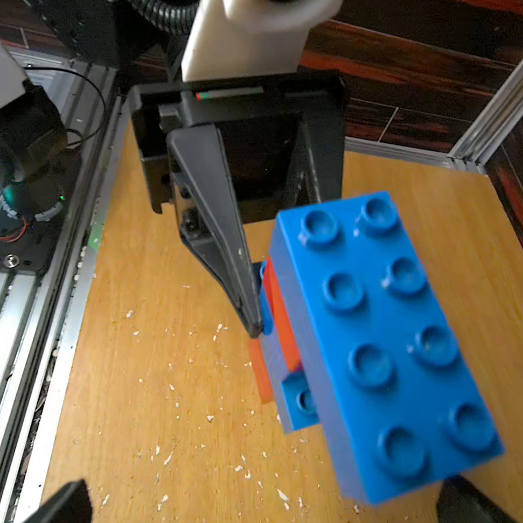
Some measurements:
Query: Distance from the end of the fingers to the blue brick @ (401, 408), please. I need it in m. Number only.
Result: 0.04
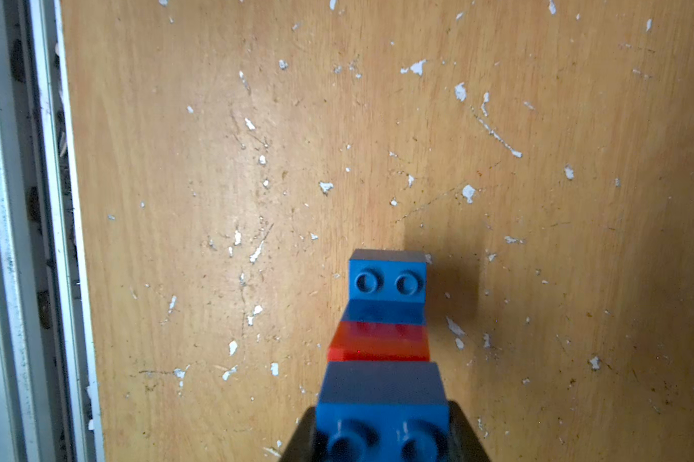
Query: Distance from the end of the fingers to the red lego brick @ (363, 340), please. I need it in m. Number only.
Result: 0.02
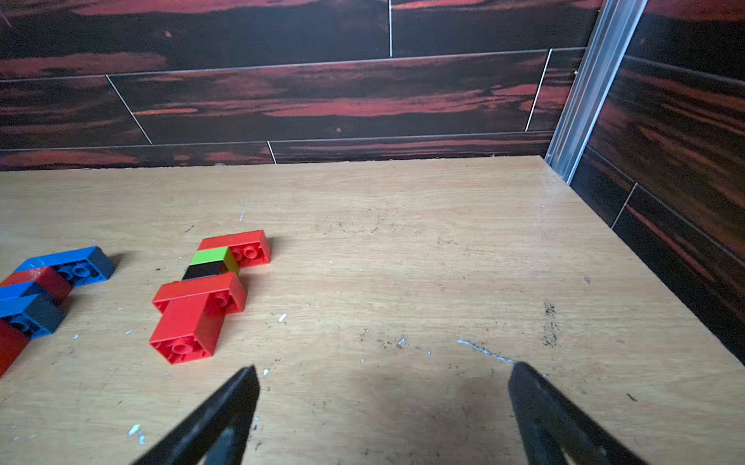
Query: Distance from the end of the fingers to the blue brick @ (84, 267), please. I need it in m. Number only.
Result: 0.35
